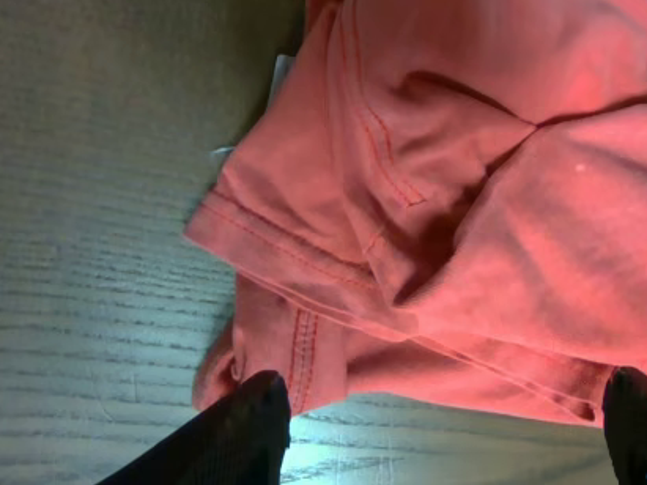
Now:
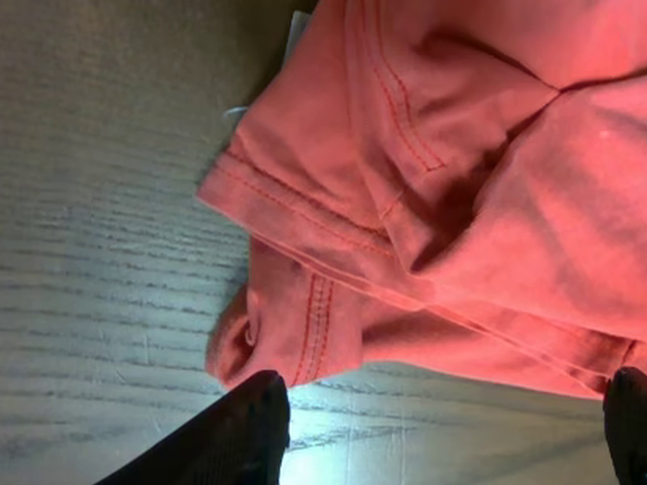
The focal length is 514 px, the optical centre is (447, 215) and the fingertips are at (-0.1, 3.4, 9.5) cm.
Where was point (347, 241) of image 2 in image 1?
[331, 276]
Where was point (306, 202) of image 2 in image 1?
[290, 239]
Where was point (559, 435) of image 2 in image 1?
[546, 461]
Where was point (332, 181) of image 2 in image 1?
[316, 218]
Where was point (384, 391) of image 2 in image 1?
[371, 422]
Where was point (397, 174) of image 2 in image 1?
[380, 209]
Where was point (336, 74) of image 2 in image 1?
[318, 115]
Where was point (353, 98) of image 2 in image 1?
[335, 138]
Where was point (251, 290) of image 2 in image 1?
[237, 326]
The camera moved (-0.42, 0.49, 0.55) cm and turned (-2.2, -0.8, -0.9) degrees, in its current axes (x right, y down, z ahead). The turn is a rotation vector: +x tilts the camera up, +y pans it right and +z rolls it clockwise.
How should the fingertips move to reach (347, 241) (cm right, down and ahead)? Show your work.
Same point in image 1: (331, 276)
Lens distortion: small
Corrected for the turn = (331, 276) rotated by (2.2, 0.8, 0.9) degrees = (338, 254)
Disparity in y = 254 - 241 = 13 px
Pixels from centre = 254 - 215 = 39 px
Depth = (focal length * move down - pixels from centre * move ahead) / disparity = (514 * 0.49 - 39 * 0.55) / 13 = (251.86 - 21.45) / 13 = 230.41 / 13 = 17.7 cm
Right of the camera = (x - centre x) * depth / focal length = (347 - 447) * 17.7 / 514 = -3.4 cm
Down from the camera = (y - centre y) * depth / focal length = (241 - 215) * 17.7 / 514 = 0.9 cm
From the fingertips = (right, down, depth) - fingertips = (-3.4, 0.9, 17.7) - (-0.1, 3.4, 9.5) = (-3.3, -2.5, 8.2) cm
Would closing now pinch that exact spot? no
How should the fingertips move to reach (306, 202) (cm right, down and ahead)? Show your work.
Same point in image 1: (290, 239)
Lens distortion: small
Corrected for the turn = (290, 239) rotated by (2.2, 0.8, 0.9) degrees = (298, 217)
Disparity in y = 217 - 202 = 15 px
Pixels from centre = 217 - 215 = 2 px
Depth = (focal length * move down - pixels from centre * move ahead) / disparity = (514 * 0.49 - 2 * 0.55) / 15 = (251.86 - 1.1) / 15 = 250.76 / 15 = 16.7 cm
Right of the camera = (x - centre x) * depth / focal length = (306 - 447) * 16.7 / 514 = -4.6 cm
Down from the camera = (y - centre y) * depth / focal length = (202 - 215) * 16.7 / 514 = -0.4 cm
From the fingertips = (right, down, depth) - fingertips = (-4.6, -0.4, 16.7) - (-0.1, 3.4, 9.5) = (-4.5, -3.8, 7.2) cm
Would closing now pinch that exact spot? no
